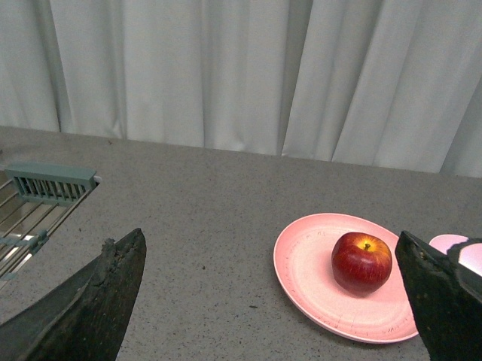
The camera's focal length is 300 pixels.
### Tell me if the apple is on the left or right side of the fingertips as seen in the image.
Right.

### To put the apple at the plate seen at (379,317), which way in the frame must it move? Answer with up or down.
Down.

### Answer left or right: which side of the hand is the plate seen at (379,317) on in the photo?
Right.

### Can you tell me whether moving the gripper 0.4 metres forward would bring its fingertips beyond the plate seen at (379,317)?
Yes.

